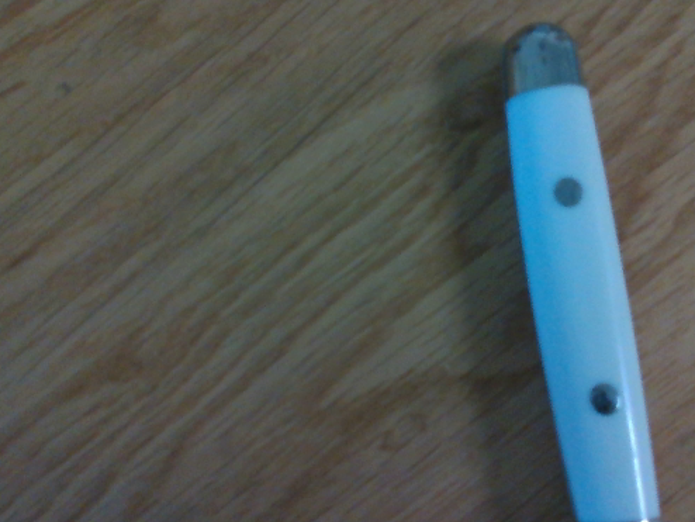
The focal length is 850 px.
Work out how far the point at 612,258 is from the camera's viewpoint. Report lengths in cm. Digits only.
14.6
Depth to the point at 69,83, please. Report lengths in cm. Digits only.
16.7
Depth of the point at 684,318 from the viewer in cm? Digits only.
15.7
